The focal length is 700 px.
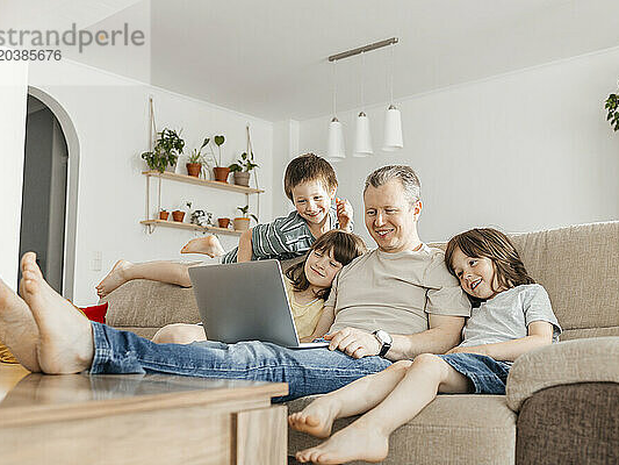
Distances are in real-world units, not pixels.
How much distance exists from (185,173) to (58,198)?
1.00 metres

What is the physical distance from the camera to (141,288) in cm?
301

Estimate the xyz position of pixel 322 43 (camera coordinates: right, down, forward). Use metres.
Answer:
(0.09, -1.26, 4.62)

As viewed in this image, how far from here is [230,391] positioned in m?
1.01

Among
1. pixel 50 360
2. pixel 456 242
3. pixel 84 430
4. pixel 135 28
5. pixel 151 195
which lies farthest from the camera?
pixel 151 195

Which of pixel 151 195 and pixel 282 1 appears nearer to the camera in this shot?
pixel 282 1

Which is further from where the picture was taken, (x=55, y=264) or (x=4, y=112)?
(x=55, y=264)

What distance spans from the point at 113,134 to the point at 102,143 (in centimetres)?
12

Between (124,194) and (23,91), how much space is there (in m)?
1.51

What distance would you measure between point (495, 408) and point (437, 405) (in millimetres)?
118

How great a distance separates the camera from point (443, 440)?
1.30 metres

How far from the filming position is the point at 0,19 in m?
3.77

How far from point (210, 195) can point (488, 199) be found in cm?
228

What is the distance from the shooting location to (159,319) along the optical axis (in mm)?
2865

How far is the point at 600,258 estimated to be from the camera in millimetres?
1823

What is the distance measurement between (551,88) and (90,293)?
360cm

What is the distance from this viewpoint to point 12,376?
4.07ft

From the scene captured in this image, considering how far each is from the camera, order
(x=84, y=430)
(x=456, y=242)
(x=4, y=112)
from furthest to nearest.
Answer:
(x=4, y=112), (x=456, y=242), (x=84, y=430)

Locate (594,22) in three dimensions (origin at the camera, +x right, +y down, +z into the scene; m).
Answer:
(1.76, -1.30, 4.26)

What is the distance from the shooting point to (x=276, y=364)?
1.50 metres

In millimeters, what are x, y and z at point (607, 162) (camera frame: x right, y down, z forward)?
(2006, -472, 4631)

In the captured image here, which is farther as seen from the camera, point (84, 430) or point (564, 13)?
point (564, 13)

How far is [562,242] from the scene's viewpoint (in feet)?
6.29
